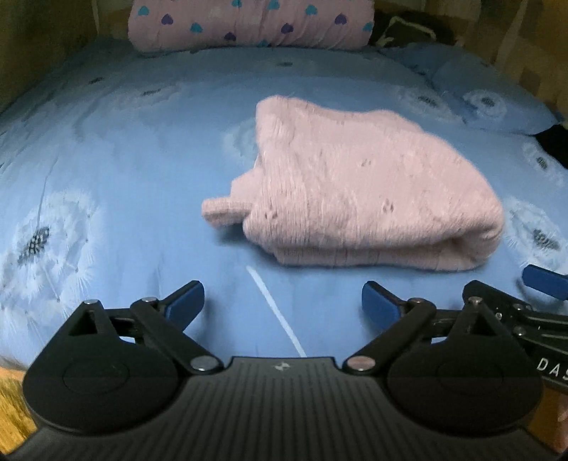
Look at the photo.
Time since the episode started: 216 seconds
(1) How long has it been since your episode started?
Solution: It has been 216 seconds since the episode started.
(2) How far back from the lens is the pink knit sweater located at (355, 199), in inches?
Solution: 6.3 in.
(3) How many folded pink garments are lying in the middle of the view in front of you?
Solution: There is one folded pink garment in the middle of the view.
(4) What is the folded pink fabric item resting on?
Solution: It is resting on a blue sheet with a pale floral pattern.
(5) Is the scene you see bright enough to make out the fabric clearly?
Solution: Yes, the scene is well lit and the fabric can be made out clearly.
